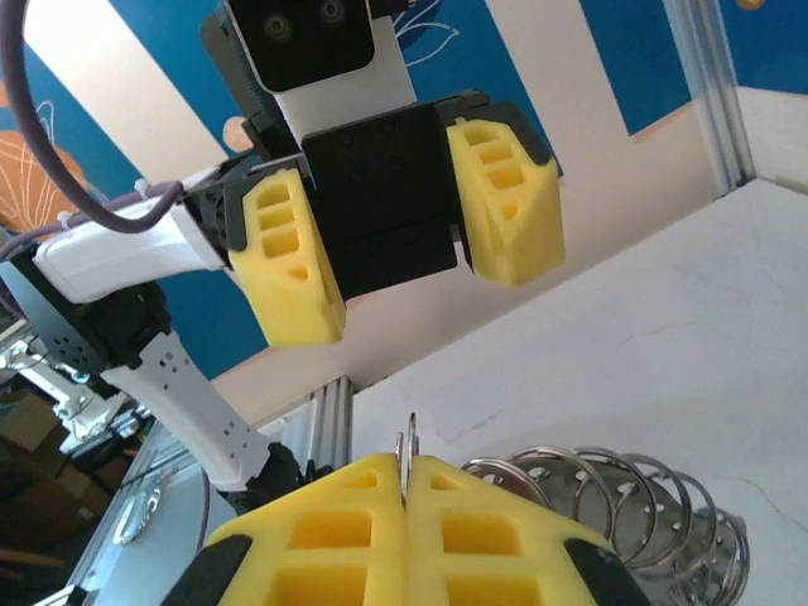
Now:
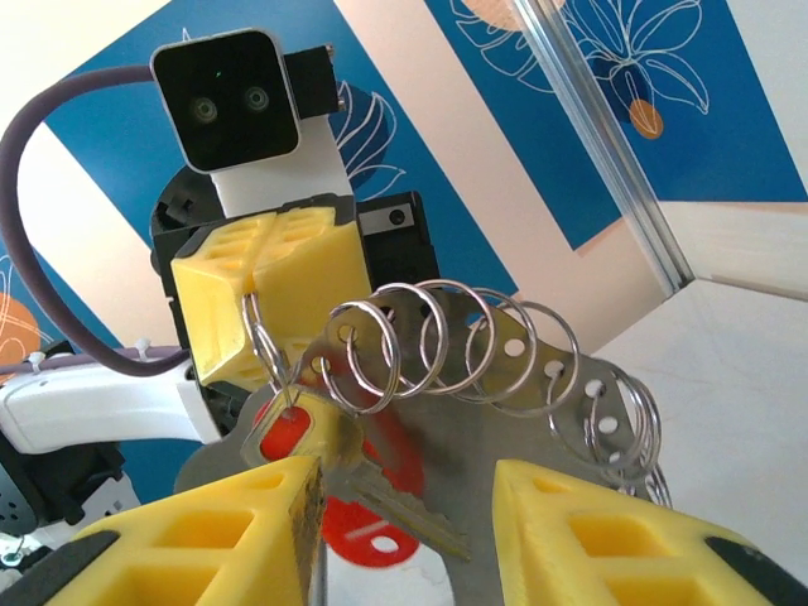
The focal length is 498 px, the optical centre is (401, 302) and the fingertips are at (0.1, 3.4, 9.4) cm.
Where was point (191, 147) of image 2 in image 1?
[260, 64]
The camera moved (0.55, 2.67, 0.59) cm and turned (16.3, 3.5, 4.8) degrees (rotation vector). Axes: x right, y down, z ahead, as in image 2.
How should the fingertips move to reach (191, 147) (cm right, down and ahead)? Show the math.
Same point in image 1: (260, 64)
Lens distortion: small
Corrected for the turn = (260, 64) rotated by (-16.3, -3.5, -4.8) degrees = (227, 231)
Parallax in y = 231 - 147 = 84 px
Pixels from centre = 231 - 302 = -71 px
Depth = (focal length × move down - pixels from centre × move ahead) / parallax = (498 × 2.67 - (-71) × 0.59) / 84 = (1329.66 - (-41.89)) / 84 = 1371.55 / 84 = 16.3 cm
Right of the camera = (x - centre x) × depth / focal length = (191 - 401) × 16.3 / 498 = -6.9 cm
Down from the camera = (y - centre y) × depth / focal length = (147 - 302) × 16.3 / 498 = -5.1 cm
Offset = (right, down, depth) - fingertips = (-6.9, -5.1, 16.3) - (0.1, 3.4, 9.4) = (-7.0, -8.5, 6.9) cm
Between the fingers? no
